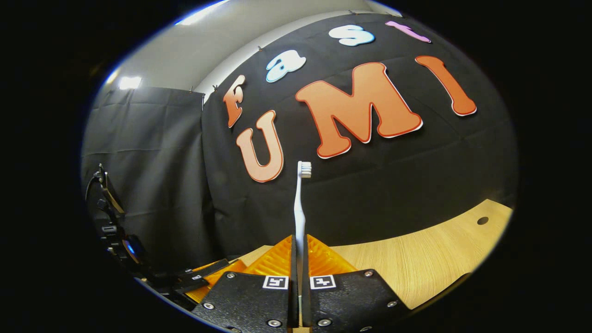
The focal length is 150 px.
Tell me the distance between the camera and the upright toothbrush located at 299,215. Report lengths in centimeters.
14.7

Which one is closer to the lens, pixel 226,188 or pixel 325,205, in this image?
pixel 325,205

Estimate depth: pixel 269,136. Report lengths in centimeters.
61.6

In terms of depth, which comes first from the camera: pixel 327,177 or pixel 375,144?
pixel 375,144

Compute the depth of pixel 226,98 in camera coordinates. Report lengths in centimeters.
80.3

